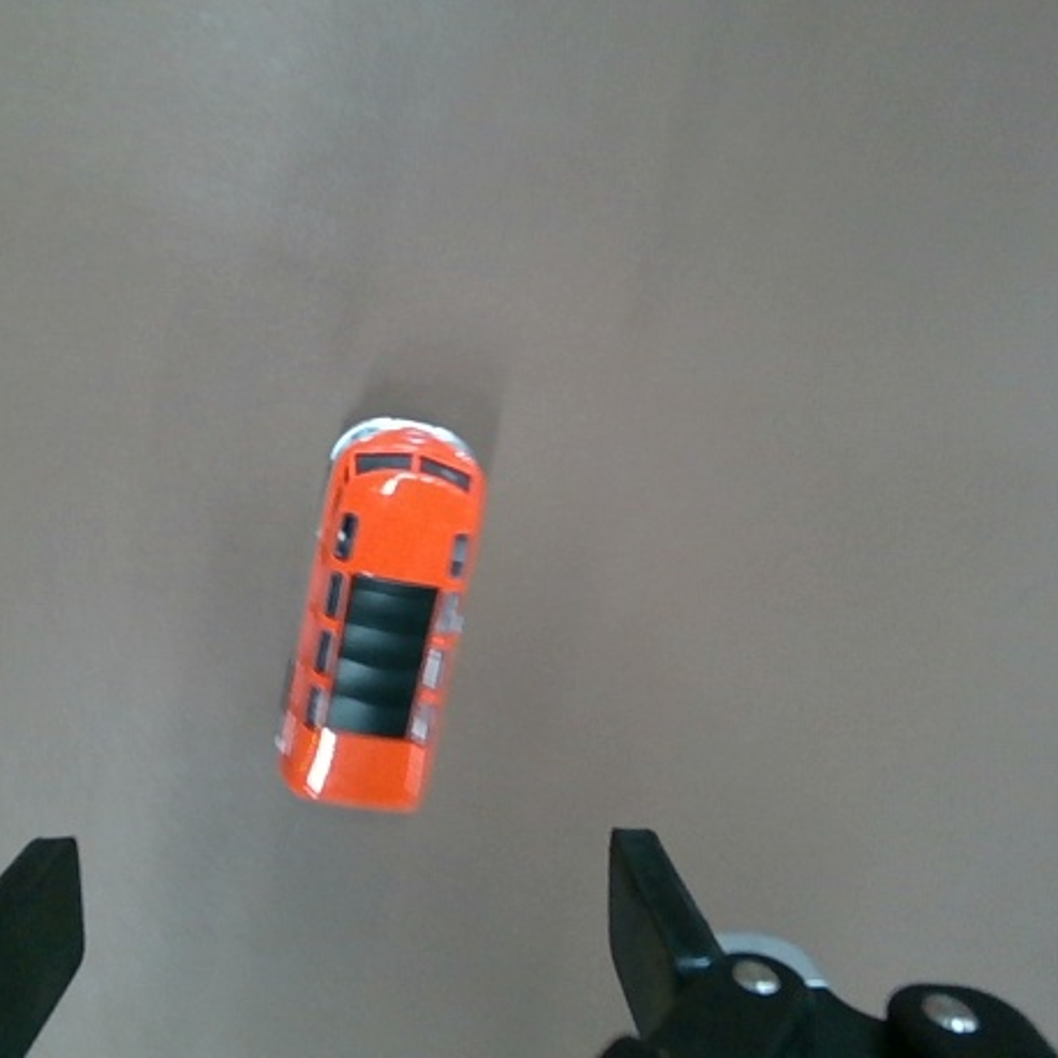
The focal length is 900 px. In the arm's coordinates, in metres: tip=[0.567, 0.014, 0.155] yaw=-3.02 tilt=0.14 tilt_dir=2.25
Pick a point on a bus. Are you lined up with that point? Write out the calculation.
Bus: pixel (382, 650)
Going straight down, the gripper lands at: (344, 646)
Error right in the picture ≈ 0.011 m
Error up in the picture ≈ -0.001 m
Picture right, in the arm's axes = (cos(yaw), sin(yaw)) = (cos(-3.02), sin(-3.02)) = (-0.993, -0.121)
Picture up, in the arm's axes = (-sin(yaw), cos(yaw)) = (0.121, -0.993)
Move = error right × picture right + error up × picture up = 0.011 × (-0.993, -0.121) + (-0.001) × (0.121, -0.993) = (-0.011, 0.000) m
Goal = tip + move = (0.567, 0.014) + (-0.011, 0.000) = (0.556, 0.014) m
Distance to move = √((-0.011)² + 0.000²) = 0.011 m
Lined up (within 0.02 m)? 0.011 < 0.02, so yes
